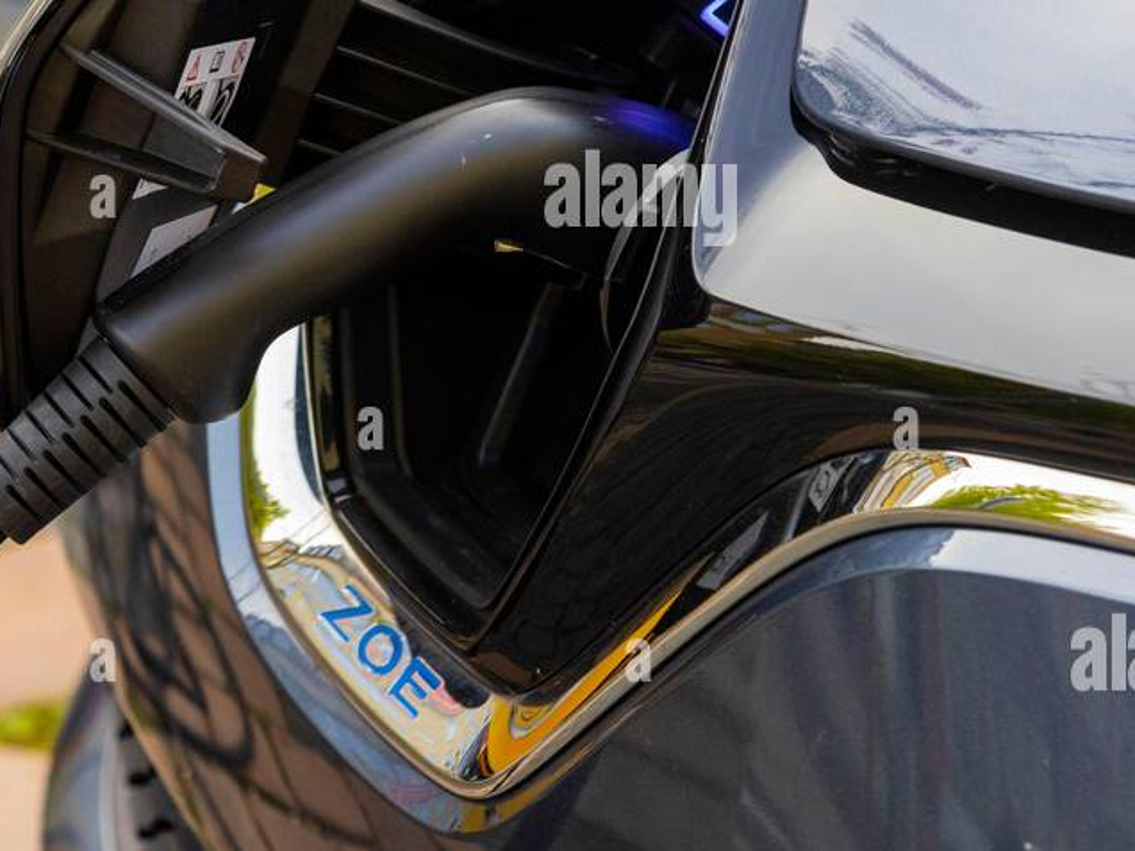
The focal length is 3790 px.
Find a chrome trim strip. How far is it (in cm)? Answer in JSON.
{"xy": [741, 564], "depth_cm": 105.0}
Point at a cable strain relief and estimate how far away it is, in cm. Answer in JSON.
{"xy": [63, 443], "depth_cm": 113.8}
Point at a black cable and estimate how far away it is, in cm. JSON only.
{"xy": [154, 386], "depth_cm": 112.9}
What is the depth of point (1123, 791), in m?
0.986
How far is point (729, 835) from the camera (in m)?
1.051
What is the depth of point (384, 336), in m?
1.221
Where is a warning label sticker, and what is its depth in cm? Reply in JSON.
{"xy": [209, 84], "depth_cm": 112.7}
